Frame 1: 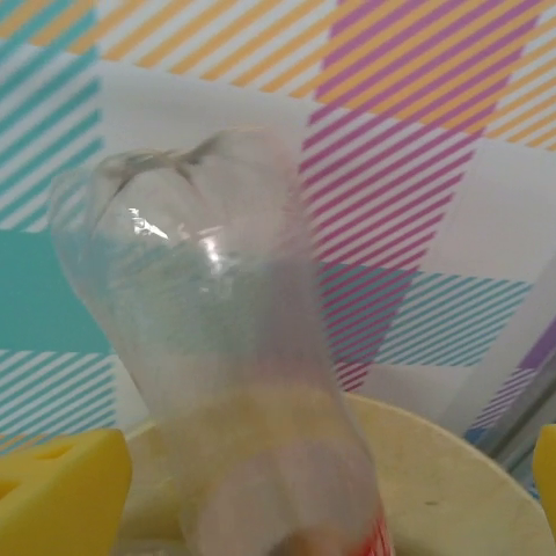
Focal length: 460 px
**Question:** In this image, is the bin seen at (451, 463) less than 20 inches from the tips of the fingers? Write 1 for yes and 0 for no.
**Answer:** 1

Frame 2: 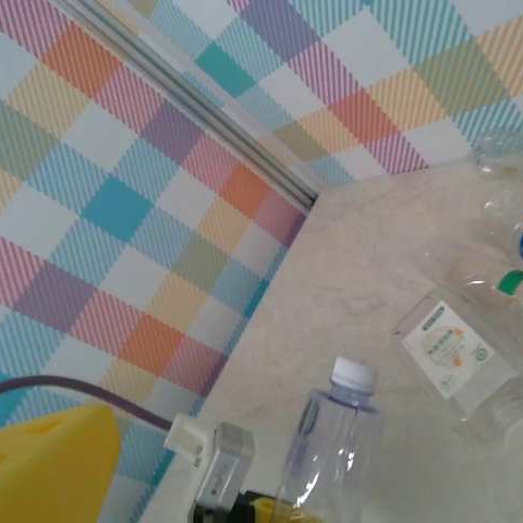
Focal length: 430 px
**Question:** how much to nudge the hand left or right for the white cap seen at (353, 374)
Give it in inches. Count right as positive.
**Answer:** 0.8

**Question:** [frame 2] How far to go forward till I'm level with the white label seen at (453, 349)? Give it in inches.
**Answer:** 9.9

